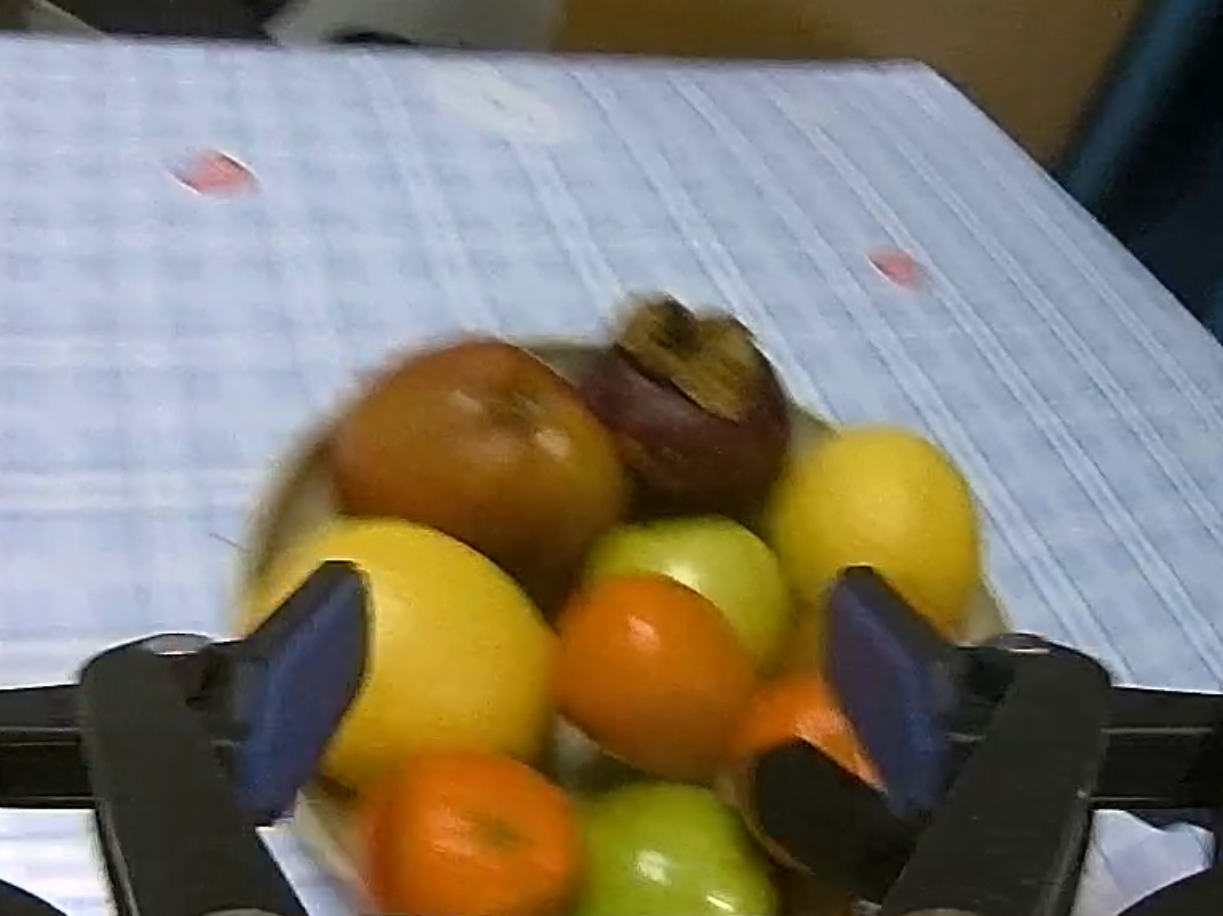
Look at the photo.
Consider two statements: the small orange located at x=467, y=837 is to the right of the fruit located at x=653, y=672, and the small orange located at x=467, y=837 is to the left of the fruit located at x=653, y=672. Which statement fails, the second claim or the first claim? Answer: the first claim
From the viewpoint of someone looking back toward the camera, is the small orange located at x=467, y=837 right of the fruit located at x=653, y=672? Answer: yes
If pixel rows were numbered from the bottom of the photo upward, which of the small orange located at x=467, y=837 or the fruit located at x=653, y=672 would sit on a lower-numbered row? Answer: the small orange
